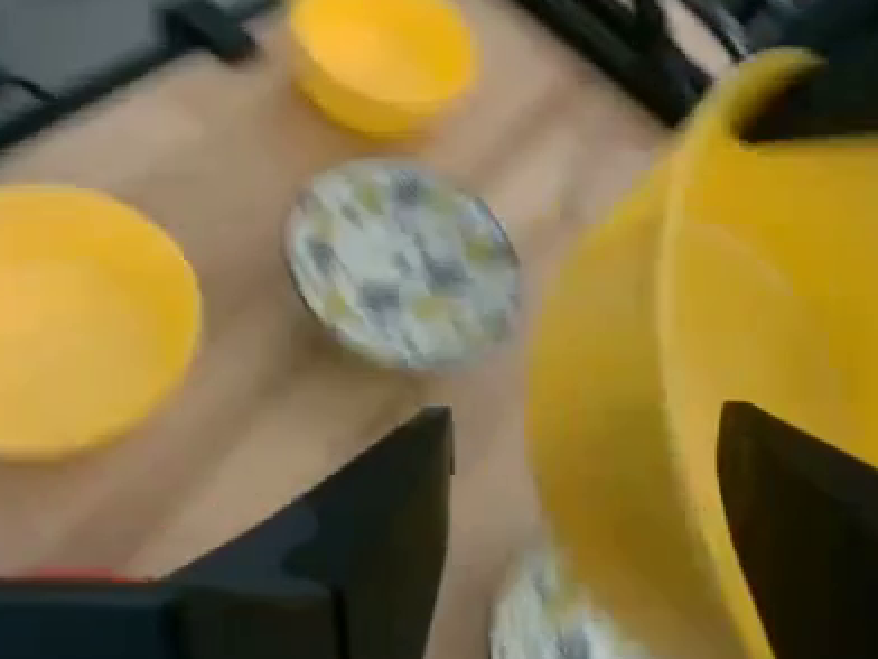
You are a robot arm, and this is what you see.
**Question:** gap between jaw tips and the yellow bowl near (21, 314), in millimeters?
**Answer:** 314

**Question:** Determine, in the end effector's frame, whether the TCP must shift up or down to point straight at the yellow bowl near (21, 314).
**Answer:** down

